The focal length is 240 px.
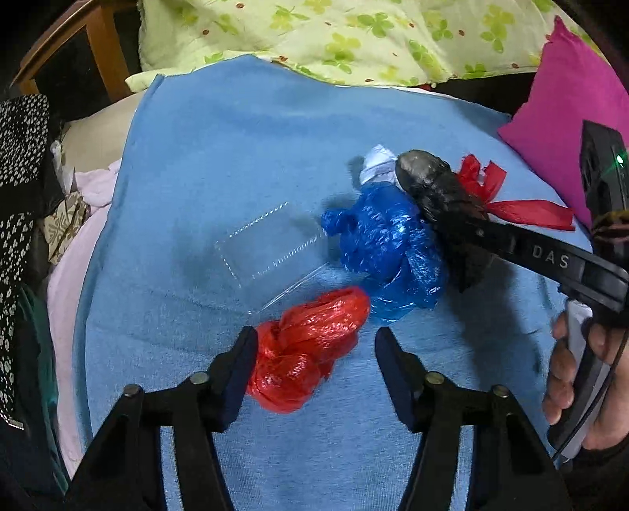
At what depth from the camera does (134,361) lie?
16.2 cm

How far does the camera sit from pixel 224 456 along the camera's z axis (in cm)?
13.2

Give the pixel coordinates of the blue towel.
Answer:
[244, 157]

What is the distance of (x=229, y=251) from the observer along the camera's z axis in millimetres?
208

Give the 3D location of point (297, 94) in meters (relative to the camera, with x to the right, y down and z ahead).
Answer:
(-0.028, -0.296, 0.326)

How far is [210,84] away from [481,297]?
1.527 feet

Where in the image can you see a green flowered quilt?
[354, 35]

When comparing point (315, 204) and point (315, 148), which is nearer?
point (315, 204)

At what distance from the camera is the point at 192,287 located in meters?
0.194

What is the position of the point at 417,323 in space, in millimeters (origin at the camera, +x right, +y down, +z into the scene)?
(82, 42, 176)

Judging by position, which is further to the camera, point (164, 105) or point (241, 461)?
point (164, 105)

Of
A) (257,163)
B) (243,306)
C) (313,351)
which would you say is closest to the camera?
(313,351)

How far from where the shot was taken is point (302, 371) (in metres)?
0.123

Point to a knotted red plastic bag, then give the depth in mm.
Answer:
[310, 346], 127 mm

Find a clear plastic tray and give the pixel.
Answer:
[267,247]

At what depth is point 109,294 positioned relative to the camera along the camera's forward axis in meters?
0.190

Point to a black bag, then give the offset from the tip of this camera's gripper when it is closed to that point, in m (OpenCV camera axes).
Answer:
[436,193], offset (0.096, -0.094, 0.032)

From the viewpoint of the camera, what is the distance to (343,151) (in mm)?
272

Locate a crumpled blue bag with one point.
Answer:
(385,251)

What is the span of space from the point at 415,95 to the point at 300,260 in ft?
1.643

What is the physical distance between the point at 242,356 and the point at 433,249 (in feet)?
0.460

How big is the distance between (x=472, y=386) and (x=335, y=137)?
32.0 centimetres

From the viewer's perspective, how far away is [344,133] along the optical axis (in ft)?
0.955
